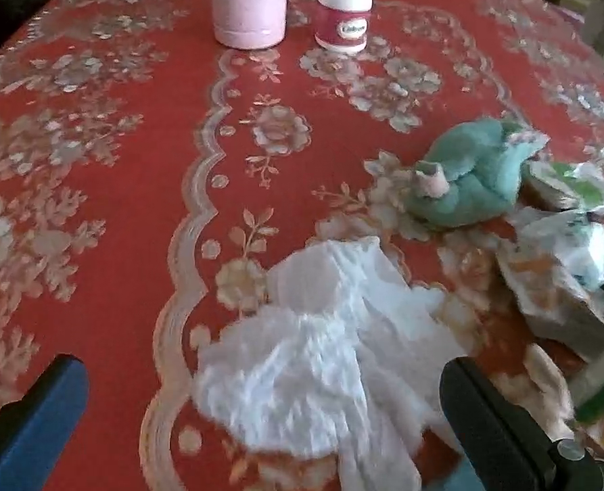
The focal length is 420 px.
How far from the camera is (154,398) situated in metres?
0.17

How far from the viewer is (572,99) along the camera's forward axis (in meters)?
0.36

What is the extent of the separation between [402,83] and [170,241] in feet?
0.78

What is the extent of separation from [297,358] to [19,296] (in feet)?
0.53

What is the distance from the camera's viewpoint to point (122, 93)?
0.31 m

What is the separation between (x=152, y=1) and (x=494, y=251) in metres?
0.47

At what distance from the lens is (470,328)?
20.7 cm

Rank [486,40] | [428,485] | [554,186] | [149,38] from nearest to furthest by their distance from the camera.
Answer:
[428,485]
[554,186]
[149,38]
[486,40]

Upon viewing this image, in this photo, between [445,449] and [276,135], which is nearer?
[445,449]

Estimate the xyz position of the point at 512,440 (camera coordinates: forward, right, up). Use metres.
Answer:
(0.075, 0.046, -0.042)

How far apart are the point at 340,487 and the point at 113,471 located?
10.1 centimetres

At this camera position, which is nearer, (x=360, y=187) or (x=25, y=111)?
(x=360, y=187)

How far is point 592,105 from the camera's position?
36.6 cm

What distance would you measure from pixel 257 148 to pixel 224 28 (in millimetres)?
150

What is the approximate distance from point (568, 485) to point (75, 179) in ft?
0.96

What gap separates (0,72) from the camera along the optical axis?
0.34m

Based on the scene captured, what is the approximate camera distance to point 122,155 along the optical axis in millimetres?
263

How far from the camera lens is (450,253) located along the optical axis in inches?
9.20

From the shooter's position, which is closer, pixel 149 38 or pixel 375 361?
pixel 375 361

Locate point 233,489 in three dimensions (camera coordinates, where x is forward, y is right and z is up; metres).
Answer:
(0.155, -0.027, -0.105)

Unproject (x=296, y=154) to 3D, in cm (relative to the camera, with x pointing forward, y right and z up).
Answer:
(27.1, -0.3, 6.0)

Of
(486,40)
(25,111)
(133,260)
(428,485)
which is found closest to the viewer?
(428,485)

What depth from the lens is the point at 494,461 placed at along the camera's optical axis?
0.08 meters
